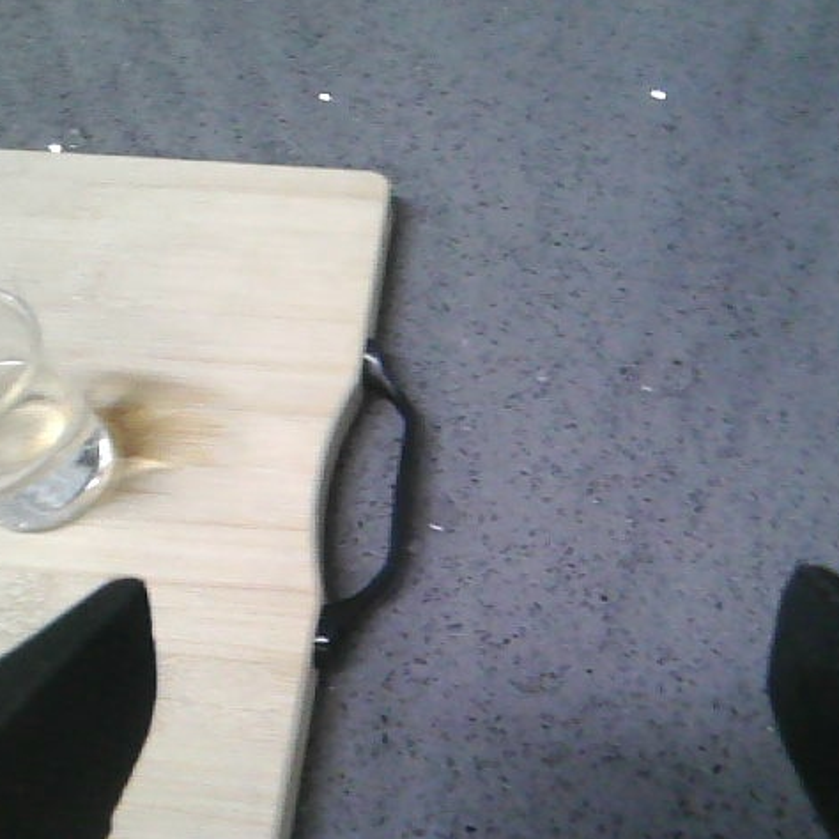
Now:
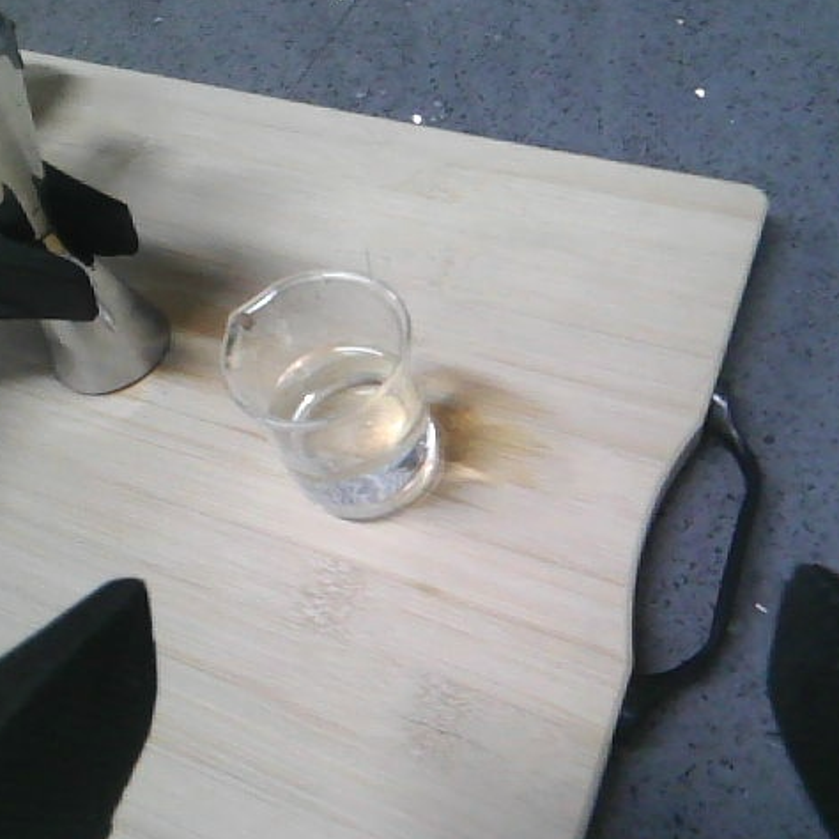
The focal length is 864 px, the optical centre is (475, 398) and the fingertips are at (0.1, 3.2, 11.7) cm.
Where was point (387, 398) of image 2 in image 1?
[46, 407]
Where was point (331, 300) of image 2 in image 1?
out of view
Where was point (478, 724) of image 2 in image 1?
[185, 683]
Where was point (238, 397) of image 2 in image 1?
out of view
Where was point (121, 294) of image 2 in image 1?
out of view
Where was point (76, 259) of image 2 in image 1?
out of view
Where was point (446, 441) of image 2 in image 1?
[122, 440]
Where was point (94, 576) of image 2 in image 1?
out of view
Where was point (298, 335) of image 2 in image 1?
out of view
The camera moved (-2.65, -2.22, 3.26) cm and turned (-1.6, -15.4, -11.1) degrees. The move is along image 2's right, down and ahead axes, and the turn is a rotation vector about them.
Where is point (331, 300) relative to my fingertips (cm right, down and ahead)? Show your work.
In image 1: out of view, so can't triangulate
Depth ≈ 23.4 cm
Right of the camera = (x - centre x) × depth / focal length = (331 - 475) × 23.4 / 864 = -3.9 cm
Down from the camera = (y - centre y) × depth / focal length = (300 - 398) × 23.4 / 864 = -2.7 cm
Offset = (right, down, depth) - fingertips = (-3.9, -2.7, 23.4) - (0.1, 3.2, 11.7) = (-4.0, -5.9, 11.7) cm
Would the fingertips close on that exact spot? no
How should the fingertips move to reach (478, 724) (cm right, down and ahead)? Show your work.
In image 1: (185, 683)
Lens distortion: small
With the camera's turn undone = (185, 683) rotated by (1.6, 15.4, 11.1) degrees = (384, 606)
Parallax in y = 606 - 724 = -118 px
Pixels from centre = 606 - 398 = 208 px
Depth = (focal length × move down - pixels from centre × move ahead) / parallax = (864 × (-2.22) - 208 × 3.26) / (-118) = (-1918.08 - 678.08) / (-118) = -2596.16 / (-118) = 22.0 cm
Right of the camera = (x - centre x) × depth / focal length = (478 - 475) × 22.0 / 864 = 0.1 cm
Down from the camera = (y - centre y) × depth / focal length = (724 - 398) × 22.0 / 864 = 8.3 cm
Offset = (right, down, depth) - fingertips = (0.1, 8.3, 22.0) - (0.1, 3.2, 11.7) = (0.0, 5.1, 10.3) cm
Would the fingertips close on that exact spot? no
